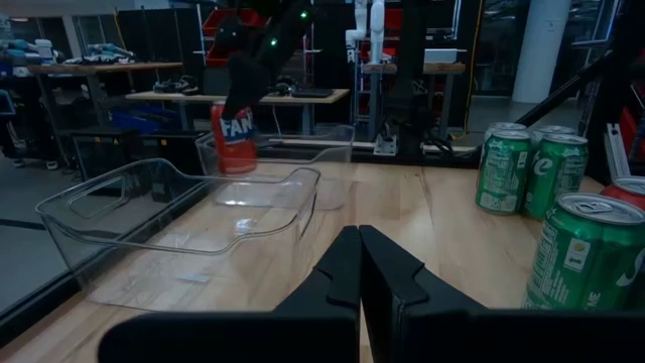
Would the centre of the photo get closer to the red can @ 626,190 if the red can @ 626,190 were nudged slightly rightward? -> no
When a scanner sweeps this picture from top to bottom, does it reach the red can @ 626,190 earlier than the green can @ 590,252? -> yes
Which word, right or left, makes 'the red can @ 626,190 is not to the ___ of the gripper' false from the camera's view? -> right
